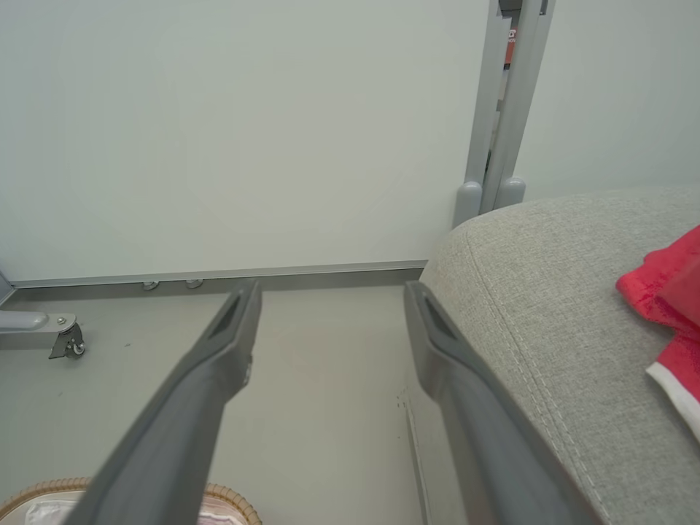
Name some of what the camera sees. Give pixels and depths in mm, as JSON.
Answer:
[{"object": "grey post", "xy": [520, 109], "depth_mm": 536}]

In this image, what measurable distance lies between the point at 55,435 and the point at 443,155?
2.481 ft

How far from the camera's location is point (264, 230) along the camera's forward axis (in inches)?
25.21

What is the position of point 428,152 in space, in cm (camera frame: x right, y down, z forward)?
(12.0, -17.0, 56.6)

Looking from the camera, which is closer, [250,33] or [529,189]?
[250,33]

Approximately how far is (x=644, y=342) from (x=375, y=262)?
0.506m

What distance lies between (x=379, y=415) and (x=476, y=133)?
1.464ft

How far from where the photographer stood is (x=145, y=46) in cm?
45.0

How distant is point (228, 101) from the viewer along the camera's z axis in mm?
502

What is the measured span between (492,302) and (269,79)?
1.375ft

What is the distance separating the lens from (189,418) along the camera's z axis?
0.065m

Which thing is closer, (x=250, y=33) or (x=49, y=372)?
(x=250, y=33)

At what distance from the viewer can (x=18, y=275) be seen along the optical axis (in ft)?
2.244

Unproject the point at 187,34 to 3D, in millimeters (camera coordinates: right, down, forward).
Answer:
(-214, -301, 447)

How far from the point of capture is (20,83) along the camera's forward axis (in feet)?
1.521

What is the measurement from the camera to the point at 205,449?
0.069m

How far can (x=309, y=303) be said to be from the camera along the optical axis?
2.373 ft

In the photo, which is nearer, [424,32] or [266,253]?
[424,32]
